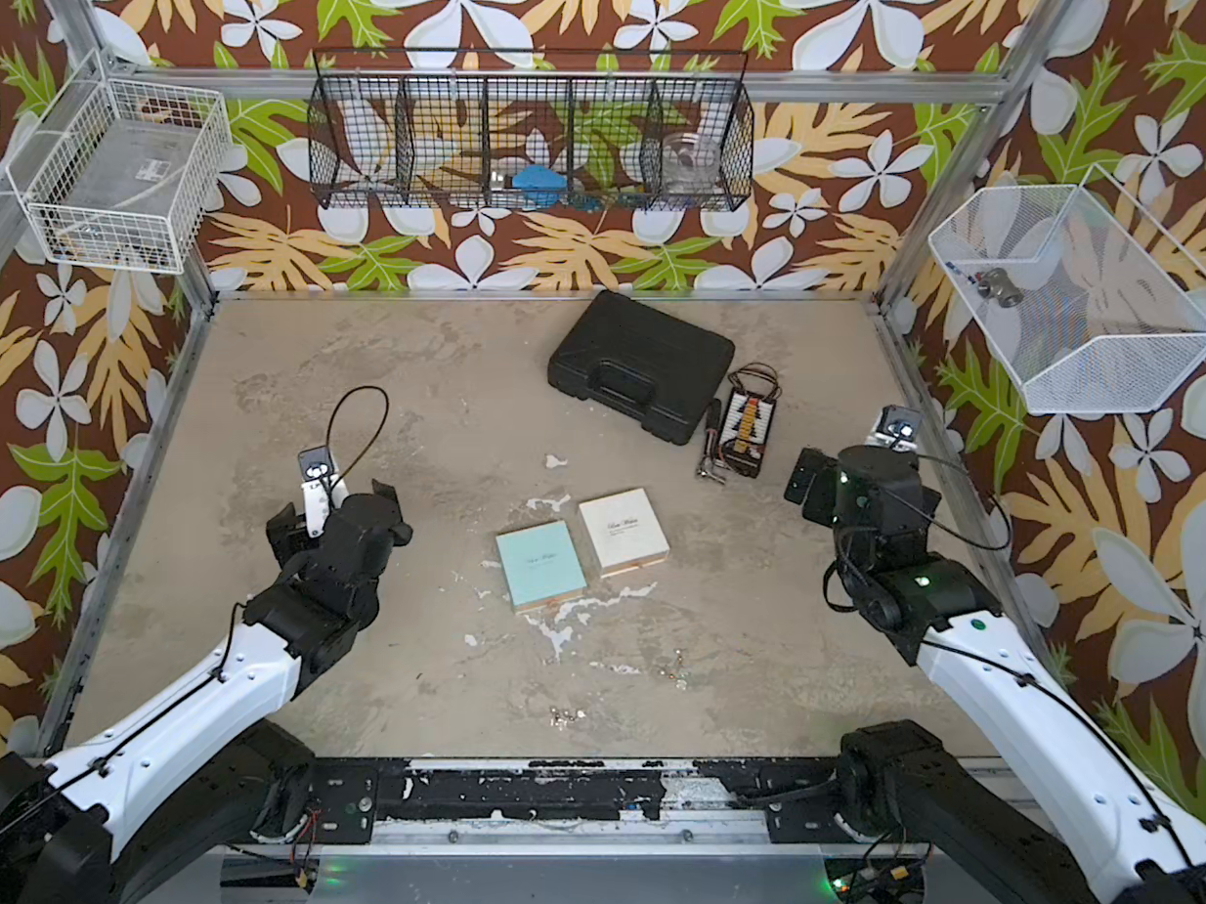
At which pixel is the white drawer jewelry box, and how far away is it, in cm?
(624, 529), 92.4 cm
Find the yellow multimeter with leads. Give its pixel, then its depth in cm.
(749, 415), 106.0 cm
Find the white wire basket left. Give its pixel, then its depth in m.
(119, 177), 0.863 m
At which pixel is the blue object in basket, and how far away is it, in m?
(539, 185), 0.956 m
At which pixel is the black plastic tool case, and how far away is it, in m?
(663, 370), 1.064 m
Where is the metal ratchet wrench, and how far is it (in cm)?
(710, 467), 100.3 cm
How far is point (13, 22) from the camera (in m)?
0.81
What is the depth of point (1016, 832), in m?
0.54
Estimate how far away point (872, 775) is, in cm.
66.0
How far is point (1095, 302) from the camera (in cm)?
82.2
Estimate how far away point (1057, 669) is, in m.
0.89
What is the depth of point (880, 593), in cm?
59.0
